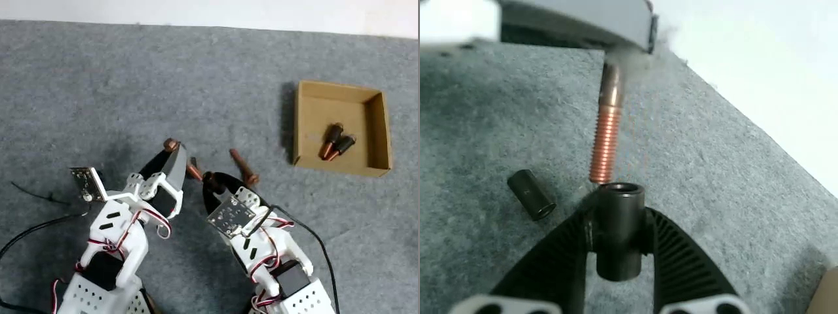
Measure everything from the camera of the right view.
the threaded shaft @ (606, 140) distance from lens: 117 millimeters
width of the loose black sleeve @ (532, 193) in scene: 15 millimeters
approx. length of the threaded shaft @ (606, 140): 46 millimeters
distance between the threaded shaft @ (606, 140) and the loose black sleeve @ (532, 193): 107 millimeters
